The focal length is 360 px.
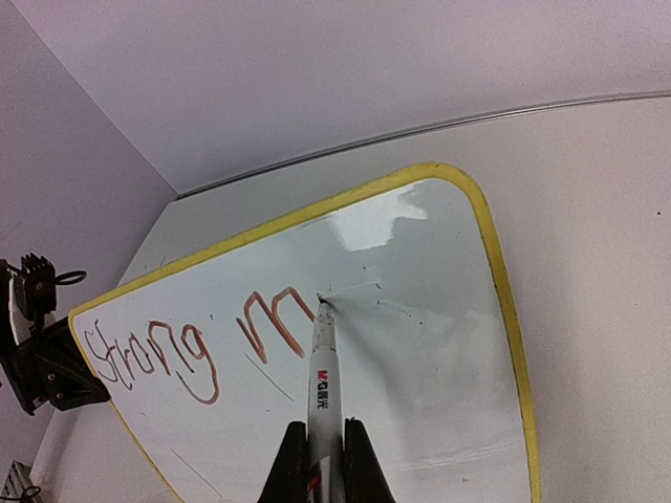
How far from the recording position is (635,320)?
0.678 ft

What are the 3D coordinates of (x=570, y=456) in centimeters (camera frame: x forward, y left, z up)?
(17.9, -16.5, -13.7)

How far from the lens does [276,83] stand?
1.803 ft

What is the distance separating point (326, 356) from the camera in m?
0.123

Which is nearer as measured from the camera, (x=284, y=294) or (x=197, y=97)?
(x=284, y=294)

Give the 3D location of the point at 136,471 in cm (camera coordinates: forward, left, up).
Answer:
(34.8, 23.6, -26.9)

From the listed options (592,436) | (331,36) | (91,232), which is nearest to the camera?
(592,436)

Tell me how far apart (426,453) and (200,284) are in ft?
0.469

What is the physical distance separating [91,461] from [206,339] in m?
0.439

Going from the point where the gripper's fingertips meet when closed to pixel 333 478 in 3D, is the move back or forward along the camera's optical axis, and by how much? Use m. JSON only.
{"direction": "back", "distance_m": 0.020}

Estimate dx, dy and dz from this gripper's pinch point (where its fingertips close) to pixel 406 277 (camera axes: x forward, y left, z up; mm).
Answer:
(43, -28, 42)

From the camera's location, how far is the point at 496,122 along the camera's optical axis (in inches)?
17.08

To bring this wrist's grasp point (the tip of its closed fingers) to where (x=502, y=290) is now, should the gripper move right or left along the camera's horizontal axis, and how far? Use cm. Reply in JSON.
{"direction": "right", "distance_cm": 6.4}

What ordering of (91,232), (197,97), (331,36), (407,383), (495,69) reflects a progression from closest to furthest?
(407,383) → (495,69) → (331,36) → (197,97) → (91,232)

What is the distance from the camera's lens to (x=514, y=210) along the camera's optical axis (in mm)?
336

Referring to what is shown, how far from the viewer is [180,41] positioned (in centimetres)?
51.3

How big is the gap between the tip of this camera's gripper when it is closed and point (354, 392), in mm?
70

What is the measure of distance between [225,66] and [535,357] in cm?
60.0

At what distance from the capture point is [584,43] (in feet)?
1.099

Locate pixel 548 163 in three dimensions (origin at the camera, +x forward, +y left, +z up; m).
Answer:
(0.348, -0.250, 0.101)

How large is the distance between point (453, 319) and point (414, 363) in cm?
2.7

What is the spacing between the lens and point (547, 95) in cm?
42.1

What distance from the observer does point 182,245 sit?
64.5 cm

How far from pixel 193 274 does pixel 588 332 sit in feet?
0.915

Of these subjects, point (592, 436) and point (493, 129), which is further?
point (493, 129)

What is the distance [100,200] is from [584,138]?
35.13 inches
